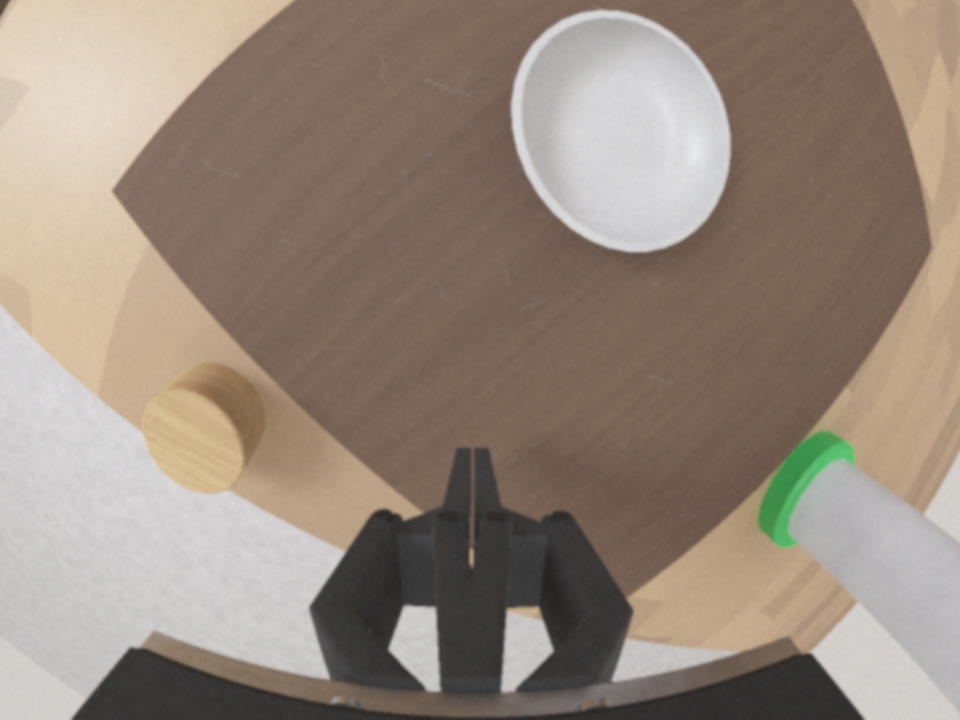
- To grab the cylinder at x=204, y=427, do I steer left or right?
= left
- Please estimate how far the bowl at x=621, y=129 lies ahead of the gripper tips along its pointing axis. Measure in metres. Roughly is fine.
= 0.02
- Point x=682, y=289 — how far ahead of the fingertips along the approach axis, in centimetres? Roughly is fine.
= 4
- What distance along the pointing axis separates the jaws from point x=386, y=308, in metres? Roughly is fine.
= 0.02
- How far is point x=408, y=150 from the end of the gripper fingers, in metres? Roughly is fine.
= 0.12
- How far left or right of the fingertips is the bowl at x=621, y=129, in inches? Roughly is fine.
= 2 right
